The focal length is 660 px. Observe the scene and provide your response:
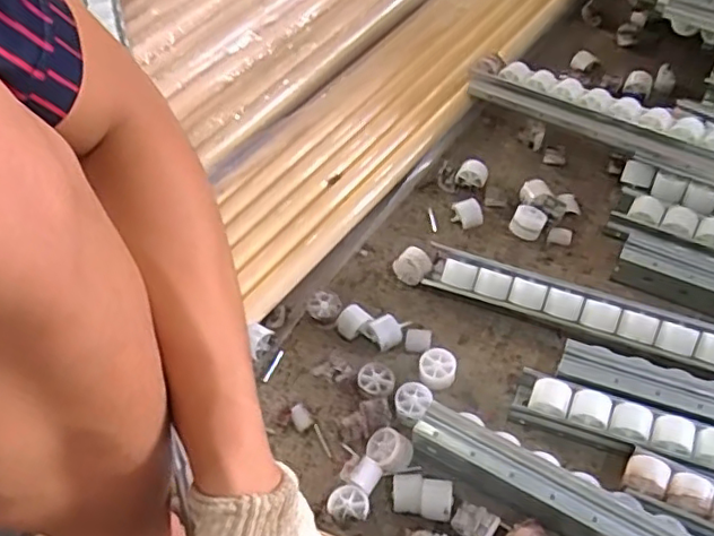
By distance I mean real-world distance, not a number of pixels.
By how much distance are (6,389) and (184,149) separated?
0.18 m

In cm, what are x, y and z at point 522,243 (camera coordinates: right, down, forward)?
(18.7, -2.6, 73.2)

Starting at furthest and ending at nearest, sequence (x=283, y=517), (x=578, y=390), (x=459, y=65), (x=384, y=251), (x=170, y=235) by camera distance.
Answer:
(x=459, y=65), (x=384, y=251), (x=578, y=390), (x=170, y=235), (x=283, y=517)

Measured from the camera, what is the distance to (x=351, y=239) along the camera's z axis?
0.75m

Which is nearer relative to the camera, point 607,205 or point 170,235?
point 170,235

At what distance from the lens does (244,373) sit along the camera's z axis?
34.4 cm

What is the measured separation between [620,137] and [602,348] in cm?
28.1

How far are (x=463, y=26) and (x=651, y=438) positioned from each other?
667mm

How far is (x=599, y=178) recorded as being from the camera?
31.21 inches

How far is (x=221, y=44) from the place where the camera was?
87.2 cm

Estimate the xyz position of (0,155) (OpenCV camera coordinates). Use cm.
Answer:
(-10.6, -3.3, 20.6)

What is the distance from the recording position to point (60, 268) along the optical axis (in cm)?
22.9

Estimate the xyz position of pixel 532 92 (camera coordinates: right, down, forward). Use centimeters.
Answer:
(21.3, -20.9, 79.9)

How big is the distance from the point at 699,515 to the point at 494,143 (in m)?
0.53

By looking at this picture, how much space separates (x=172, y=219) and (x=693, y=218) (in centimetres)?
55.6

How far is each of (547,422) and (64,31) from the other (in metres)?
0.48

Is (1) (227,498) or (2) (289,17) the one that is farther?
(2) (289,17)

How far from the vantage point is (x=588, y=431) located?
0.56 metres

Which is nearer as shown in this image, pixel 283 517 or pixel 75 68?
pixel 75 68

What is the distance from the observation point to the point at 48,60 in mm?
280

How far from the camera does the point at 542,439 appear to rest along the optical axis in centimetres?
59.0

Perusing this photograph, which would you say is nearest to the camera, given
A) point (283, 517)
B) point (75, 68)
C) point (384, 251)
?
point (75, 68)

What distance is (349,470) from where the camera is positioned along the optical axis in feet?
1.82
